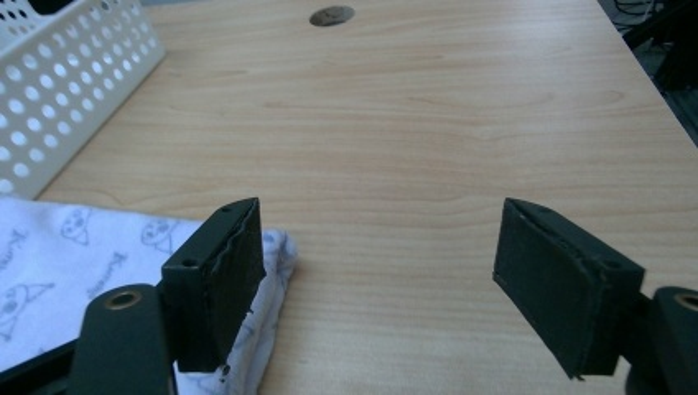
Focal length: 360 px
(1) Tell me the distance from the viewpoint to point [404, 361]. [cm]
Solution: 15.0 centimetres.
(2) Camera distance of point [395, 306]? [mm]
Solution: 166 millimetres.
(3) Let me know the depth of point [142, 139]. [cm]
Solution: 28.7 centimetres.
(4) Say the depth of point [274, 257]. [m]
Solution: 0.163 metres.
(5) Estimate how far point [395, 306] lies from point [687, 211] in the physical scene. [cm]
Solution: 15.1 centimetres.
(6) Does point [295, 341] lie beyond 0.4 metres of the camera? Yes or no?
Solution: No.
